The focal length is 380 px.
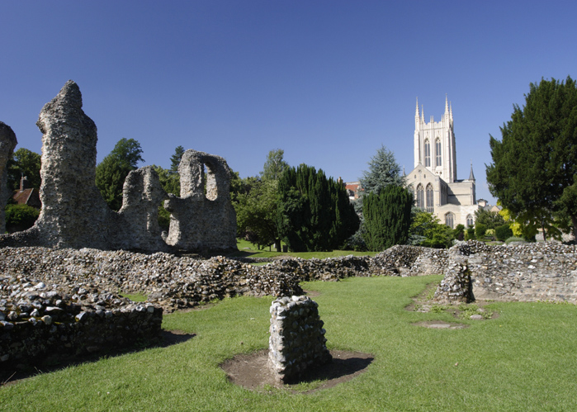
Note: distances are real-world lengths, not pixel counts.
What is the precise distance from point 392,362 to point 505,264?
613cm

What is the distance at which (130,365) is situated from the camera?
4.97 m

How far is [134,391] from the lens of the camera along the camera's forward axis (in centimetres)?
414

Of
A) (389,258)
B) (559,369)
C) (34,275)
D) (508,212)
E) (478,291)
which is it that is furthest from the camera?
(508,212)

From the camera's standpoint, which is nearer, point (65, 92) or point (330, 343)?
point (330, 343)

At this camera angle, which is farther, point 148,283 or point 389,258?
point 389,258

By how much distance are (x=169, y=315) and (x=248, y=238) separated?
4220 cm

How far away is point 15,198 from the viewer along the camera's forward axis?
1484 inches

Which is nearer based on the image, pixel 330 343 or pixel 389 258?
pixel 330 343

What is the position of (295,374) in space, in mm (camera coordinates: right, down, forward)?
(80, 2058, 4603)

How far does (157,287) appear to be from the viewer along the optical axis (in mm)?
11092

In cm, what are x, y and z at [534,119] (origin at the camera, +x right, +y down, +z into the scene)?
(1535, -541, 2350)

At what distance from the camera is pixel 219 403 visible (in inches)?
154

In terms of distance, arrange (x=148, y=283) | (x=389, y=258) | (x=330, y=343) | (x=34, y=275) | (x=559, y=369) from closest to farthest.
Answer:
(x=559, y=369) < (x=330, y=343) < (x=148, y=283) < (x=34, y=275) < (x=389, y=258)

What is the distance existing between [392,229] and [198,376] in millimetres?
25770

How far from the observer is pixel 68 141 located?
19087 millimetres

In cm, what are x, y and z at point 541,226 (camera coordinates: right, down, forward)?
(1688, 138, 2516)

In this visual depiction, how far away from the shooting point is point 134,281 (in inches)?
475

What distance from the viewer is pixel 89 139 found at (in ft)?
66.1

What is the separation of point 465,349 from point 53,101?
21.3m

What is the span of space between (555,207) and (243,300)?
2180 centimetres

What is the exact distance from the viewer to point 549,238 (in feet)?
94.9

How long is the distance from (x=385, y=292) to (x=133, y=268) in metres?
8.27
